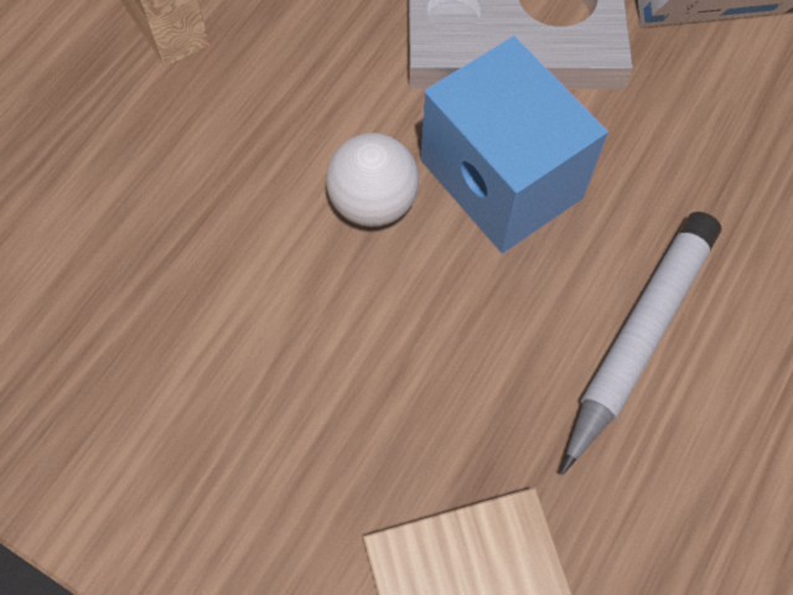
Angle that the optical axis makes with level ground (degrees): 66
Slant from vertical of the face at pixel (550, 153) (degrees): 90
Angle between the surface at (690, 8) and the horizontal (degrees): 67
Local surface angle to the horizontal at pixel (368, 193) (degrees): 48
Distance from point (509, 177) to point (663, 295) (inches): 3.5
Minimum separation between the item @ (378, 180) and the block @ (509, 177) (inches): 0.4
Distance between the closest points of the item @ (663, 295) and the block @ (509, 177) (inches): 1.8
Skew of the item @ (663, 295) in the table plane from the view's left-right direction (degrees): 58
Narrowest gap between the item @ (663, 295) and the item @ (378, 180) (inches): 4.3
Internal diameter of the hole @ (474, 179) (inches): 0.7
